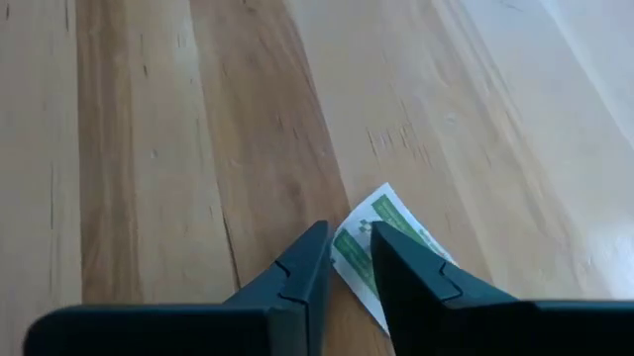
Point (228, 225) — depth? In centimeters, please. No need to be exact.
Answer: 10 centimeters
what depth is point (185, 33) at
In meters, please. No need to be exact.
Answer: 0.12 meters
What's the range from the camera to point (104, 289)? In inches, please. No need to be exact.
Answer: 4 inches
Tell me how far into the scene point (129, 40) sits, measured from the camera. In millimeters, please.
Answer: 116 millimeters
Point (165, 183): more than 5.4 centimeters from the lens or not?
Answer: Yep
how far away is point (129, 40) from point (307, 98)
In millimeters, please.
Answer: 69 millimeters
